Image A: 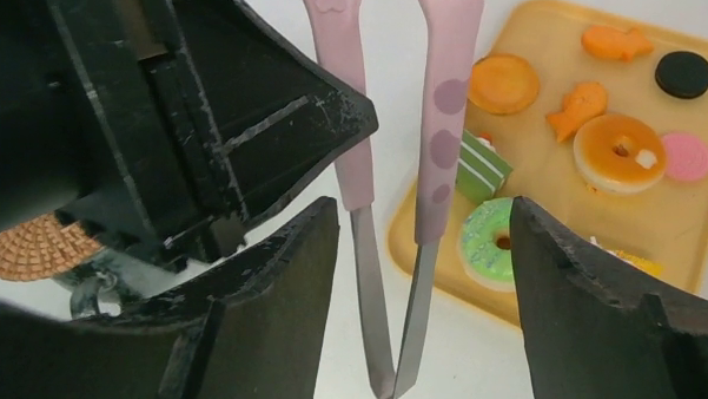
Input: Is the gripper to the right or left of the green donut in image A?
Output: Left.
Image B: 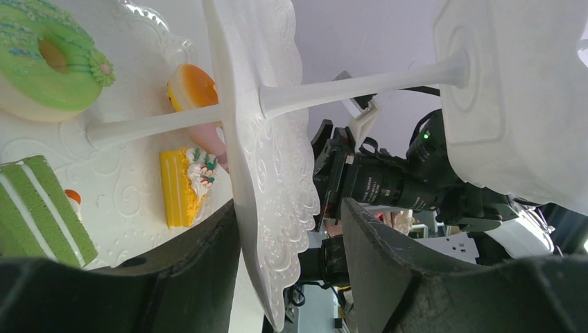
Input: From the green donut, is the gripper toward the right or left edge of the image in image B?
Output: Right.
